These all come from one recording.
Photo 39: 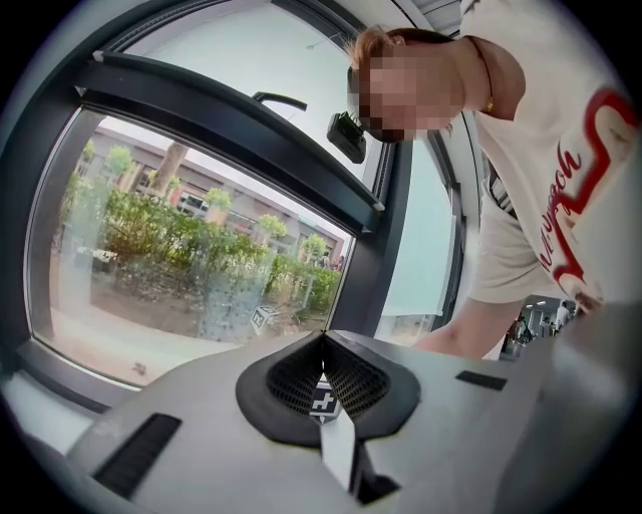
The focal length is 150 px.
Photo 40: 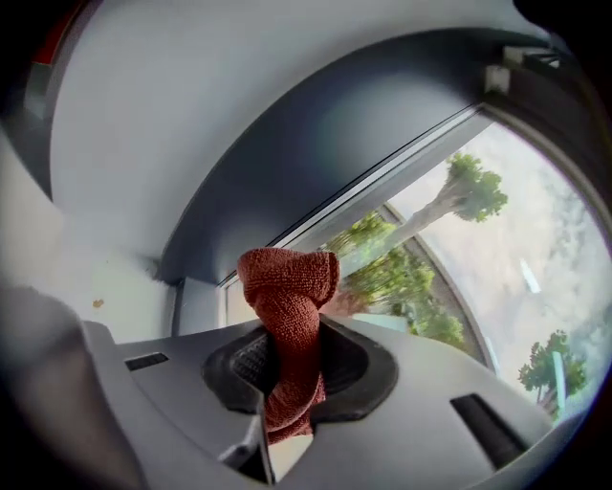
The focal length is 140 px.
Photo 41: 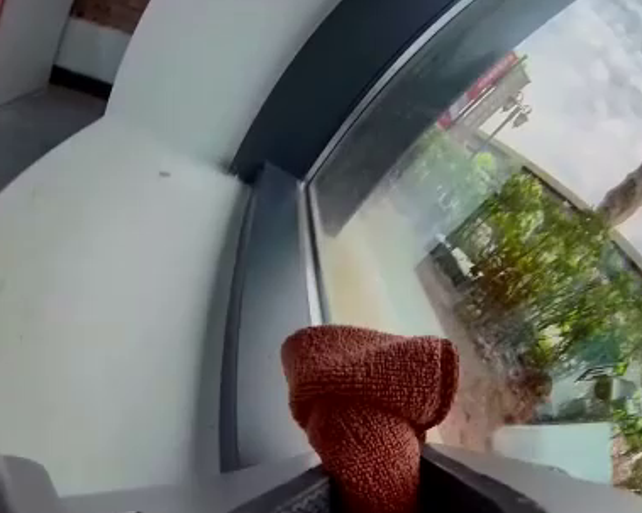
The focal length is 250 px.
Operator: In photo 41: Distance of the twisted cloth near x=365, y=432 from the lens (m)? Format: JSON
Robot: {"estimate_m": 0.069}
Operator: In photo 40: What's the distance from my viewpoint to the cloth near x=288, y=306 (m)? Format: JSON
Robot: {"estimate_m": 0.078}
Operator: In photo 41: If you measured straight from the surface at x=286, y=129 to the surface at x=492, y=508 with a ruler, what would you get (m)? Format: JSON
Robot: {"estimate_m": 0.474}
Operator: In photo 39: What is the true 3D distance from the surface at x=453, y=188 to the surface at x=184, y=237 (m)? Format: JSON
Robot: {"estimate_m": 2.829}
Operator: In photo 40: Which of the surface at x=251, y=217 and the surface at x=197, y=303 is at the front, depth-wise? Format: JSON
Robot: {"estimate": "surface at x=251, y=217"}
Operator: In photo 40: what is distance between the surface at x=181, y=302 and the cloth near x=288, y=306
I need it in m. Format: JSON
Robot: {"estimate_m": 0.239}
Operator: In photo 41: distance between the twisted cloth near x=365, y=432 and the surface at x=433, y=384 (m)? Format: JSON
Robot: {"estimate_m": 0.028}
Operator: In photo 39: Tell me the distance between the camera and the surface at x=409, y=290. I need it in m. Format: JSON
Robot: {"estimate_m": 0.818}
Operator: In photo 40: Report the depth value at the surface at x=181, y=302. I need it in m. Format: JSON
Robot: {"estimate_m": 0.189}
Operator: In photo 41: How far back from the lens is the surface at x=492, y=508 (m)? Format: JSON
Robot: {"estimate_m": 0.034}
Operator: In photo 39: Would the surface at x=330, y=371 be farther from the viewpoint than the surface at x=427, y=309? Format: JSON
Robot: {"estimate": false}
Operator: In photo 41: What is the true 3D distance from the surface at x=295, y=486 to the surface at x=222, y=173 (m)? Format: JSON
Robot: {"estimate_m": 0.461}
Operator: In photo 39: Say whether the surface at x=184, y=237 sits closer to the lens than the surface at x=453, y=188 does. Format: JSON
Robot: {"estimate": true}
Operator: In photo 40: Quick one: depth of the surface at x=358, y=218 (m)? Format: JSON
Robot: {"estimate_m": 0.194}
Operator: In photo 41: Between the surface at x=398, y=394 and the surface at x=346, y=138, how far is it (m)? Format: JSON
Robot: {"estimate_m": 0.423}
